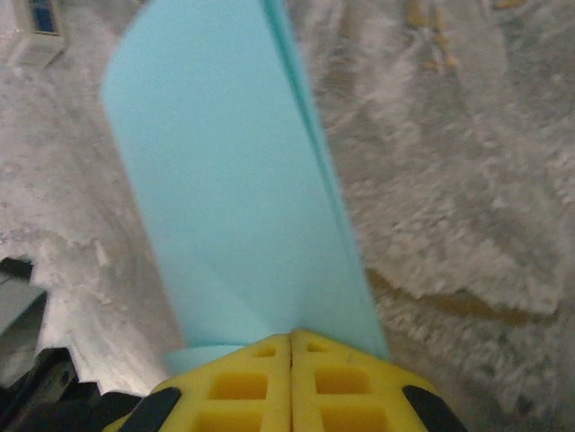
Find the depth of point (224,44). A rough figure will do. 9 centimeters
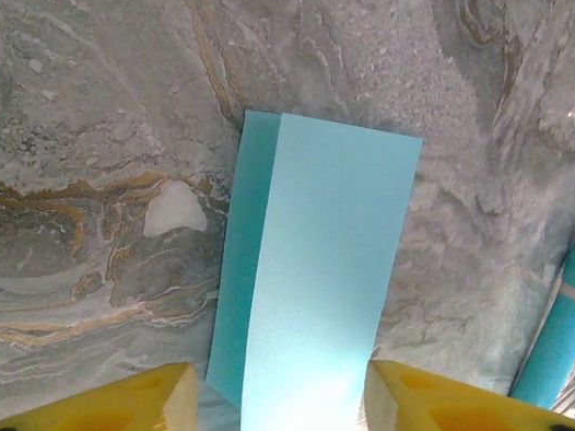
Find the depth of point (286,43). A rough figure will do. 14 centimeters
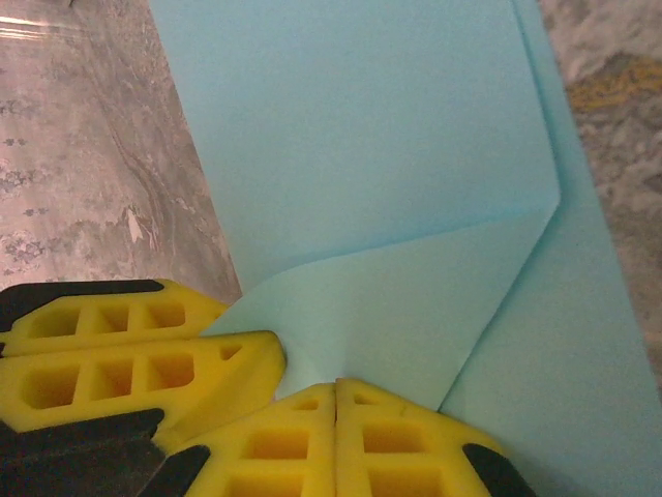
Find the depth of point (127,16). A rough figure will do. 15 centimeters
